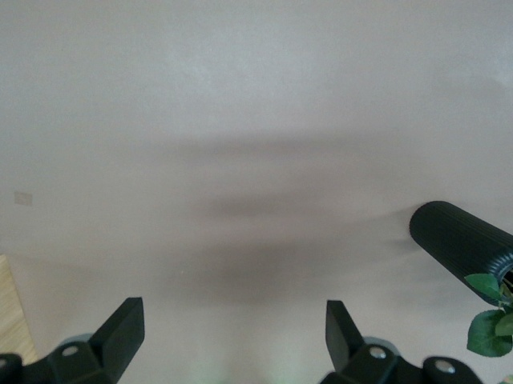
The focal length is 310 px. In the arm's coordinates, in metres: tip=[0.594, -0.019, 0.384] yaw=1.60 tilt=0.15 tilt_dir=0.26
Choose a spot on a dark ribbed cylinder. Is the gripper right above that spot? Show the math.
Dark ribbed cylinder: pixel (466, 244)
Going straight down, the gripper lands at: (242, 170)
Offset right in the image ≈ 0.315 m
Offset up in the image ≈ -0.084 m
Image right, in the arm's axes = (cos(yaw), sin(yaw)) = (cos(1.60), sin(1.60)) = (-0.029, 1.000)
Image up, in the arm's axes = (-sin(yaw), cos(yaw)) = (-1.000, -0.029)
Move = offset right · image right + offset up · image up = 0.315 · (-0.029, 1.000) + (-0.084) · (-1.000, -0.029) = (0.075, 0.317) m
Target = tip + move = (0.594, -0.019) + (0.075, 0.317) = (0.669, 0.298) m
Length of the move = √(0.075² + 0.317²) = 0.326 m
Lined up (within 0.02 m)? 0.326 ≥ 0.02, so no
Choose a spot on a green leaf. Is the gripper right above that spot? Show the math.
Green leaf: pixel (485, 343)
Going straight down, the gripper lands at: (242, 170)
Offset right in the image ≈ 0.275 m
Offset up in the image ≈ -0.160 m
Image right, in the arm's axes = (cos(yaw), sin(yaw)) = (cos(1.60), sin(1.60)) = (-0.029, 1.000)
Image up, in the arm's axes = (-sin(yaw), cos(yaw)) = (-1.000, -0.029)
Move = offset right · image right + offset up · image up = 0.275 · (-0.029, 1.000) + (-0.160) · (-1.000, -0.029) = (0.152, 0.280) m
Target = tip + move = (0.594, -0.019) + (0.152, 0.280) = (0.746, 0.261) m
Length of the move = √(0.152² + 0.280²) = 0.319 m
Lined up (within 0.02 m)? 0.319 ≥ 0.02, so no
